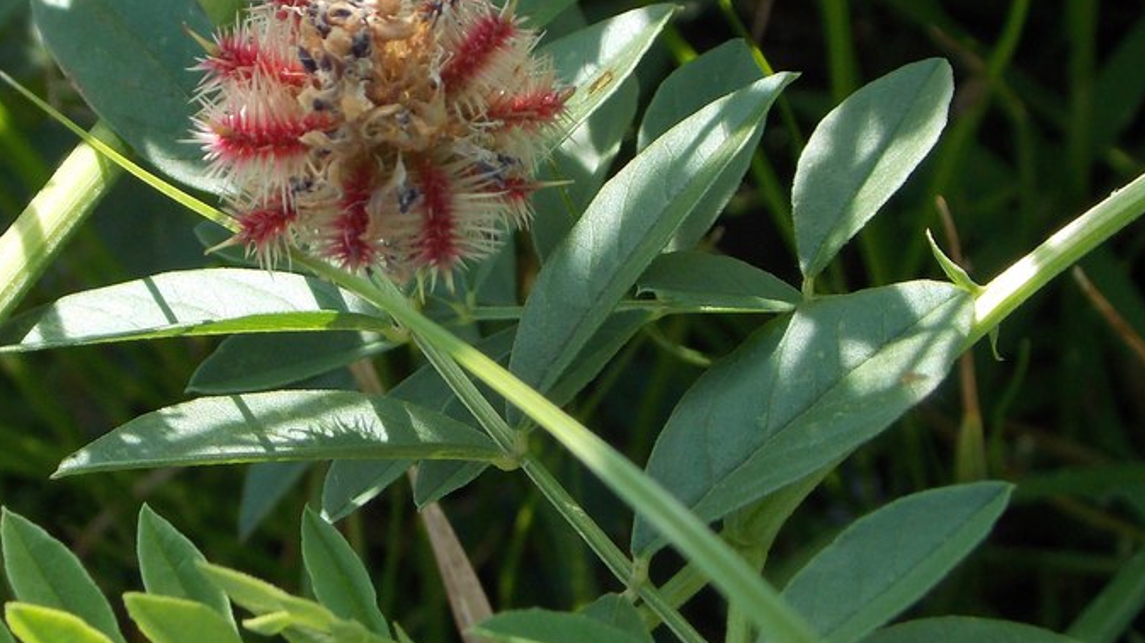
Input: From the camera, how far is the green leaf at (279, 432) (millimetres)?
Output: Approximately 193 mm.
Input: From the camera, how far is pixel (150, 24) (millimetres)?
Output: Approximately 215 mm.
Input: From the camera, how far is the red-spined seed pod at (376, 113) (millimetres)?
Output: Approximately 195 mm.
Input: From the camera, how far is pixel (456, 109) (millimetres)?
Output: Approximately 196 mm.
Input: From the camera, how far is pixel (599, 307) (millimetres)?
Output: Approximately 196 mm.
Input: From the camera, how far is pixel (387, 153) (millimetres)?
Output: Approximately 196 mm.
